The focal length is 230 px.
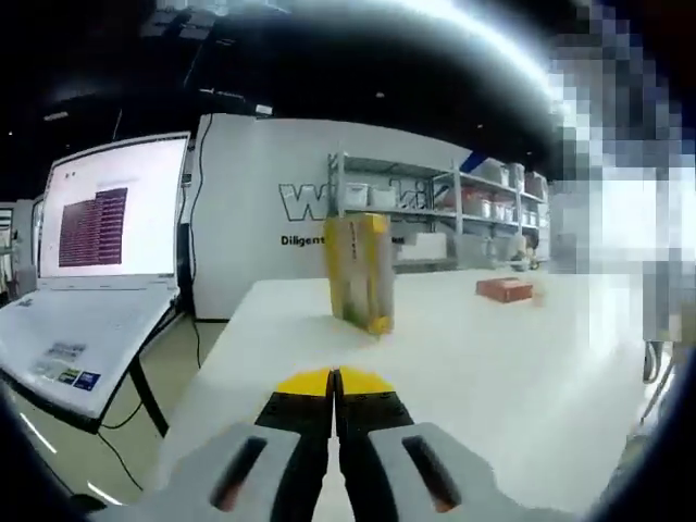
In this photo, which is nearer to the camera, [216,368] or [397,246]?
[216,368]

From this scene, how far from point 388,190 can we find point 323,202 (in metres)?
0.84

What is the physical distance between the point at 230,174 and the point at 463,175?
2.95m

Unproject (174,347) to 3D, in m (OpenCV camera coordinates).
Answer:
(-1.574, 0.784, 1.633)

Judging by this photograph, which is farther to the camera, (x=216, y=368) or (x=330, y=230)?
(x=330, y=230)

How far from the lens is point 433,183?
10.175 feet

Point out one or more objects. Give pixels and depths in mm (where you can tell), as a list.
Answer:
- coffee pouch [359,269]: 451 mm
- white table [468,371]: 286 mm
- open laptop [109,213]
- red box [504,289]: 618 mm

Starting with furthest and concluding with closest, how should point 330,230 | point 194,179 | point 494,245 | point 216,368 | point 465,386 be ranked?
point 494,245 > point 194,179 > point 330,230 > point 216,368 > point 465,386

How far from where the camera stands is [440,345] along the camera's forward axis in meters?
0.39

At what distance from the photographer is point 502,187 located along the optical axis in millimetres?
2867

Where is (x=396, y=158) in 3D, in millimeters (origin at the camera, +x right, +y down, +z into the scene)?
(773, -1512, 3000)

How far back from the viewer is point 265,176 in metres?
2.52

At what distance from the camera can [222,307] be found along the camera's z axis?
253.9cm

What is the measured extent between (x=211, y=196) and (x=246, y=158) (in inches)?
24.14

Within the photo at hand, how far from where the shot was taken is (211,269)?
7.950 ft

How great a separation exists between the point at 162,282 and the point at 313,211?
2.60m

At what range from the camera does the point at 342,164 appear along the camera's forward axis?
2.14m

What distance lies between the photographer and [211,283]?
2447 mm
